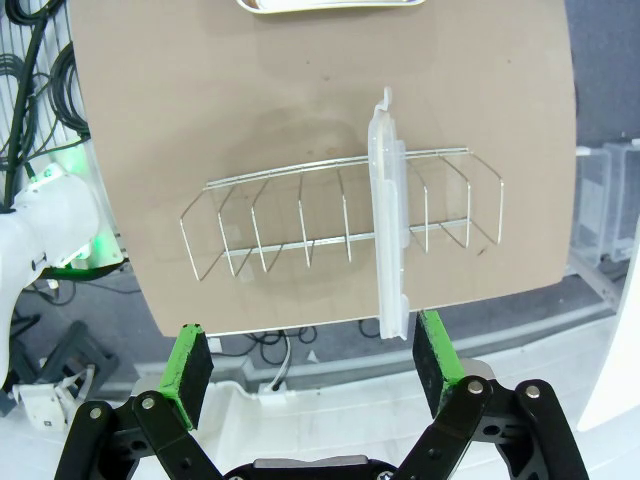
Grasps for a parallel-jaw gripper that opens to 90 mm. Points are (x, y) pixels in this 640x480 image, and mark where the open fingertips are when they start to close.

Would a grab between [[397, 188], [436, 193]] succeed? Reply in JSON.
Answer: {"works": false, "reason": "finger_hits_object"}

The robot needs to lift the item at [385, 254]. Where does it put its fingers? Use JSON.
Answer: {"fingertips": [[356, 225], [408, 220]]}

